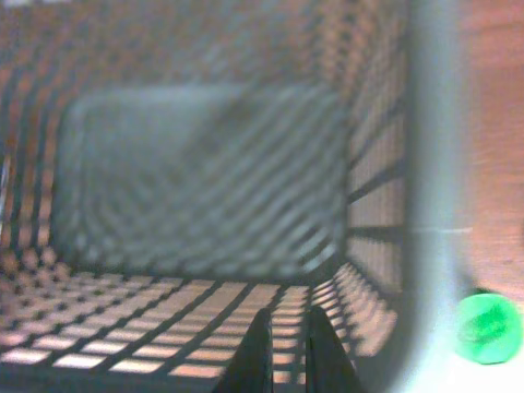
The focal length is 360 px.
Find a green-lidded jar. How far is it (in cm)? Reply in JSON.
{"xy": [490, 321], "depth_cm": 32.0}
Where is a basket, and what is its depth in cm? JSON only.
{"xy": [216, 137], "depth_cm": 43.0}
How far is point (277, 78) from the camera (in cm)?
41.1
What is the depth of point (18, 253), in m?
0.408
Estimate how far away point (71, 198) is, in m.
0.446
